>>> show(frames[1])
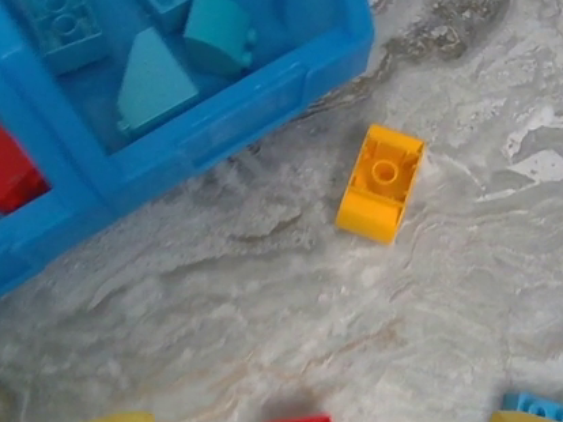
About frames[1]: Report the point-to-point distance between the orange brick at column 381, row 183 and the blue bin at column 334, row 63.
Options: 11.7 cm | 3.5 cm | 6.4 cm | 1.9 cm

6.4 cm

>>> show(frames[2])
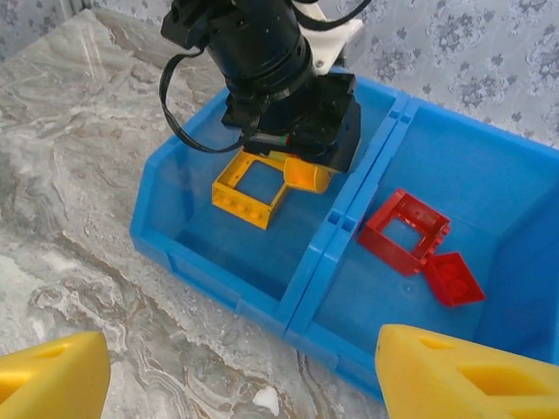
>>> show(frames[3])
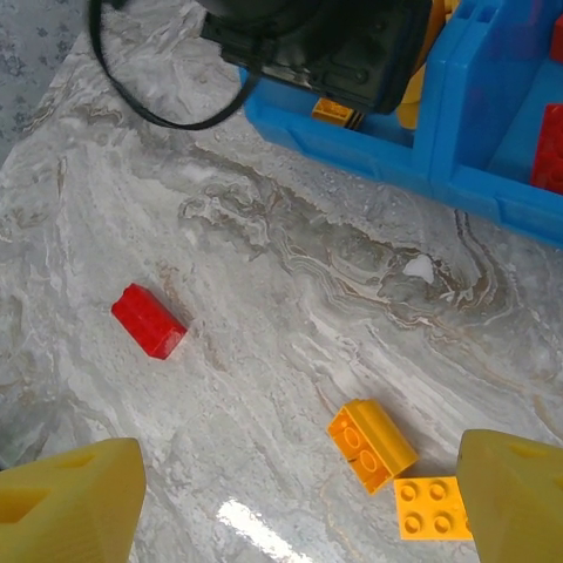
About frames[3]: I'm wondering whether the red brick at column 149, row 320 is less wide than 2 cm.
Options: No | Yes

No

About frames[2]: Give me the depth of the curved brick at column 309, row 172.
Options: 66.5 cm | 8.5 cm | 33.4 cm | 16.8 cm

33.4 cm

